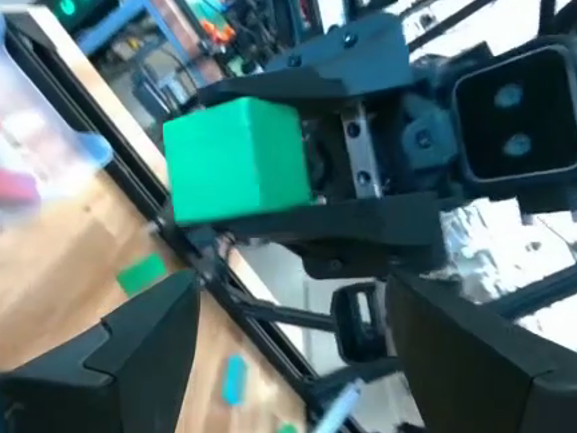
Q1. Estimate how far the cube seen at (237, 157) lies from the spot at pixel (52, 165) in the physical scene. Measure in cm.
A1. 43.8

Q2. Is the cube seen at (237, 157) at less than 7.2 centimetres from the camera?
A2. No.

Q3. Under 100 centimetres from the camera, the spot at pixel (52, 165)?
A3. Yes.

